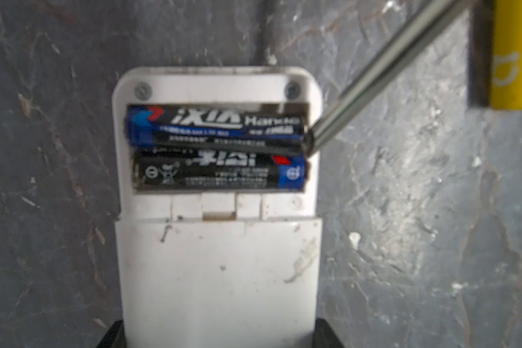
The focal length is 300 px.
[request] I'm curious how long the dark battery @ column 200, row 127 is. Round it. Reply in plain English.
[reply] Taking its longest dimension, the dark battery @ column 200, row 127 measures about 4 cm.
